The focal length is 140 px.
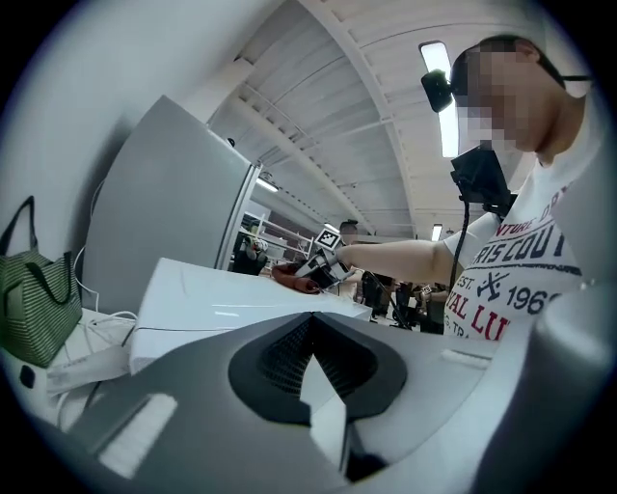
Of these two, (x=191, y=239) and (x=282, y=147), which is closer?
(x=191, y=239)

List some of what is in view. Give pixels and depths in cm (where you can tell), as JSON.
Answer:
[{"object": "cloth", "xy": [289, 278], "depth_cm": 42.6}, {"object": "microwave", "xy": [222, 309]}]

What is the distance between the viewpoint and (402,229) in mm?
4285

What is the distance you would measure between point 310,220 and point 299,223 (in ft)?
1.525

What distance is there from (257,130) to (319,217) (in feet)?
11.233

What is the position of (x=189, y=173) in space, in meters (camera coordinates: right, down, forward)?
(-0.446, -0.260, 0.418)

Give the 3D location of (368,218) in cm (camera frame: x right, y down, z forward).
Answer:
(187.7, -78.7, 442.0)

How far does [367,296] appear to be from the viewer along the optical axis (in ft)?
10.485

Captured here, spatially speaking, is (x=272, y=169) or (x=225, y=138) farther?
(x=272, y=169)

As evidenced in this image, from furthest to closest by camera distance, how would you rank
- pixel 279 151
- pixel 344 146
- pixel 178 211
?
pixel 279 151, pixel 344 146, pixel 178 211

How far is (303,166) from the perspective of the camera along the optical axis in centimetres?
249.0

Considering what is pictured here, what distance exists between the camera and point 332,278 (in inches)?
17.14

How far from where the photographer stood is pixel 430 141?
1.385 metres

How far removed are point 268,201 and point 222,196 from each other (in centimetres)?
390.6

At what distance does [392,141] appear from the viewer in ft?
4.875

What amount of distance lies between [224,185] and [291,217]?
4166 mm

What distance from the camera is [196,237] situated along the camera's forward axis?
48.7 cm

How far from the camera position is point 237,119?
175.7 cm
